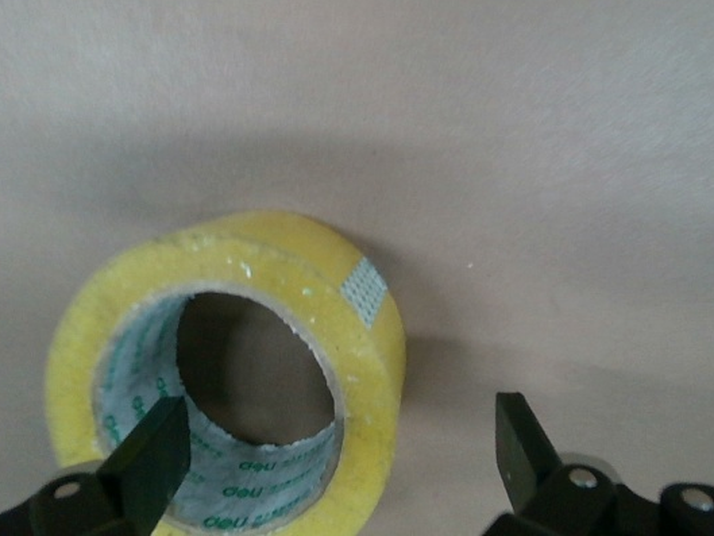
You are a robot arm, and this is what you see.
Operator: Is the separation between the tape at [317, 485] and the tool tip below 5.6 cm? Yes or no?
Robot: Yes
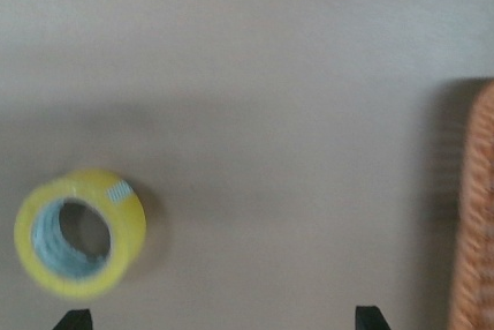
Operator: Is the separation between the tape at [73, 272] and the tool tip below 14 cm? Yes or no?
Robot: No
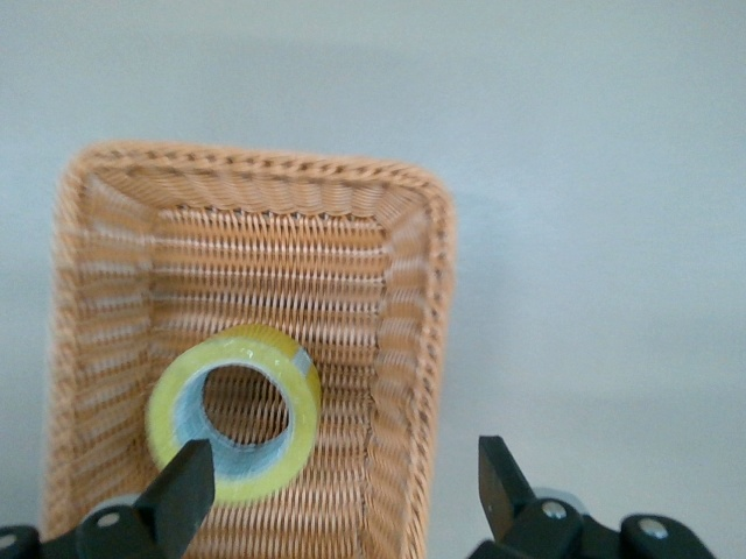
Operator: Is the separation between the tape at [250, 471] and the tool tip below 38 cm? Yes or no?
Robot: Yes
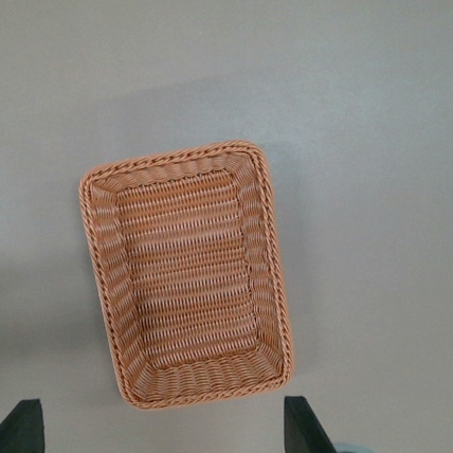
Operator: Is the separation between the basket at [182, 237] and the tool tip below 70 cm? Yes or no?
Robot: Yes
